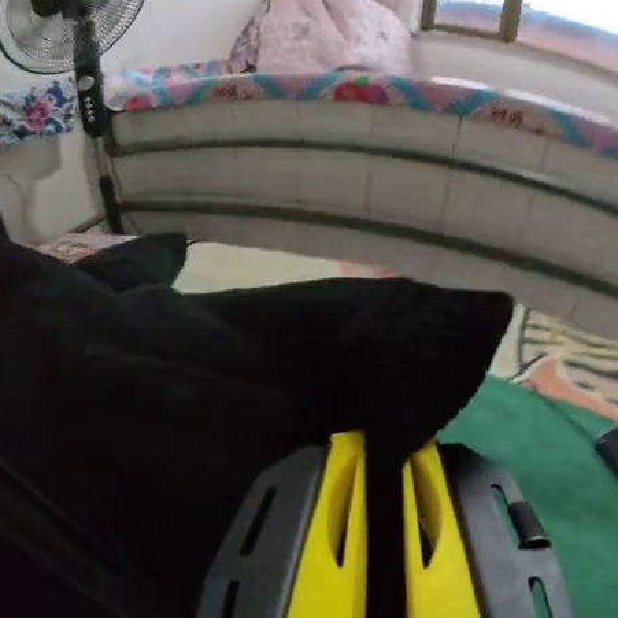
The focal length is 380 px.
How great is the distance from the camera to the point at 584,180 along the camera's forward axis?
38.70 inches

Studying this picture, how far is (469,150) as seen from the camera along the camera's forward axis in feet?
3.72

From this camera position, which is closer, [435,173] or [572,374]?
[572,374]

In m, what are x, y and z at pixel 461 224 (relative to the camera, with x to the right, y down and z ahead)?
(0.491, -0.309, 1.255)

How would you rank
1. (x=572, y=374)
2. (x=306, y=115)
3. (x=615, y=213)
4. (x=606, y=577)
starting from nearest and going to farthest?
(x=606, y=577) < (x=572, y=374) < (x=615, y=213) < (x=306, y=115)

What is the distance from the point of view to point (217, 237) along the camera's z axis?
1.71 m

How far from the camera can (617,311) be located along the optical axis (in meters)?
1.07

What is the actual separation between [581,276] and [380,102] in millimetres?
863

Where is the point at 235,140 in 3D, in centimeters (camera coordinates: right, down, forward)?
(-30.2, -66.6, 150.7)

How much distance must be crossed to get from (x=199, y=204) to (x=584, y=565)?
1.76 metres

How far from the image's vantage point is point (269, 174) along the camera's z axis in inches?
59.59

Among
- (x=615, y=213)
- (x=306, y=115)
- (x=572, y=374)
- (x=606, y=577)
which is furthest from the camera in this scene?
(x=306, y=115)

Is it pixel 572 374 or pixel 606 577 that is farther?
pixel 572 374

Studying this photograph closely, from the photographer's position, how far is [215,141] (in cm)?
154.1

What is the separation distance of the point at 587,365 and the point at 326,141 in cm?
111.7

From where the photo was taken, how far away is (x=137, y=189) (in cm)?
180.2

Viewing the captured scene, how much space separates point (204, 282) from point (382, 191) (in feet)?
2.45

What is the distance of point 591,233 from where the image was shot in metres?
1.03

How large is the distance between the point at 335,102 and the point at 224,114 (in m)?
0.45

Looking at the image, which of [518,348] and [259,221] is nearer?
[518,348]

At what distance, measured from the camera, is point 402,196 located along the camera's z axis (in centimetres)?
131.7

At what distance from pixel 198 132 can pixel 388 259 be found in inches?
36.79

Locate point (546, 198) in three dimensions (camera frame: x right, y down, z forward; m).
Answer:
(0.702, -0.397, 1.070)
